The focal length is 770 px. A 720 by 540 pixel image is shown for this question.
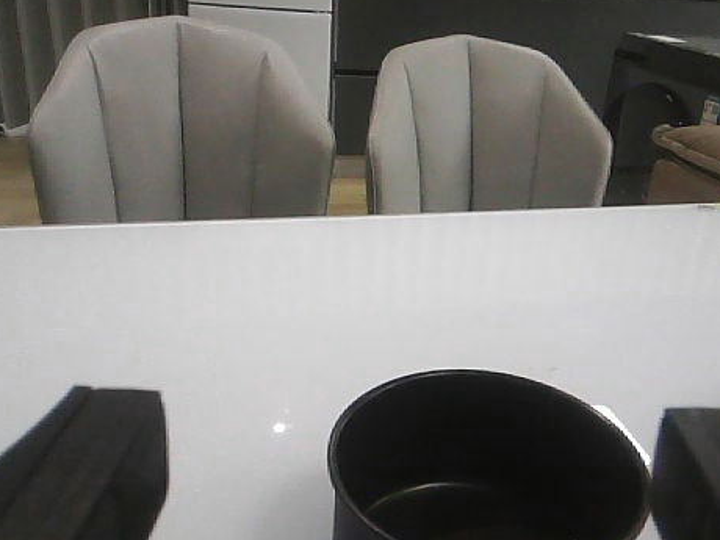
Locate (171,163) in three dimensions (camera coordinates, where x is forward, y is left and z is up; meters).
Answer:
(1.372, 0.327, 0.186)

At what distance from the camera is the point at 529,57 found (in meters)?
1.454

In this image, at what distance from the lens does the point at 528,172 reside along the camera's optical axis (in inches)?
57.35

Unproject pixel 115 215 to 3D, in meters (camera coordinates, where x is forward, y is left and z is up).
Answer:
(1.334, 0.411, 0.092)

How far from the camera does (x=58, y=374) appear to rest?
0.620 m

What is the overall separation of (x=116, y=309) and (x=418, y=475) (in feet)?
1.177

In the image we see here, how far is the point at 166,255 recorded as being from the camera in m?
0.836

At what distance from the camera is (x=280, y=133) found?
1336mm

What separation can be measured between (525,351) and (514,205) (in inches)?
32.76

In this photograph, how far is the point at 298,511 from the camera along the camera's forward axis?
1.584 ft

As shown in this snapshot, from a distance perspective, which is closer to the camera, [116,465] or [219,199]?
[116,465]

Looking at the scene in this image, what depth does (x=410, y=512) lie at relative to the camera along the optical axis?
478 mm

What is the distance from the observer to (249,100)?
1354 mm

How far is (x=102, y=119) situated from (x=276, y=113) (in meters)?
0.280

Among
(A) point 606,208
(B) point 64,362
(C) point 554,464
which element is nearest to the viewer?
(C) point 554,464

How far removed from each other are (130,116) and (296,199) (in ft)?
0.997

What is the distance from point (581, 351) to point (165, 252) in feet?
1.473

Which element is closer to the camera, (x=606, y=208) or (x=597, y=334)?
(x=597, y=334)

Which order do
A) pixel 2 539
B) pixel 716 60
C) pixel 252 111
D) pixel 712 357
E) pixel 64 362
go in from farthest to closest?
pixel 716 60 > pixel 252 111 > pixel 712 357 > pixel 64 362 > pixel 2 539

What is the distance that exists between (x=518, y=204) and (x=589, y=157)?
160mm

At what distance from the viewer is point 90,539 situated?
0.082 m

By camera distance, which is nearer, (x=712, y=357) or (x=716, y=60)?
(x=712, y=357)

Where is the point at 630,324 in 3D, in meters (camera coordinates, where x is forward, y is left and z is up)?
(0.734, -0.264, -0.054)
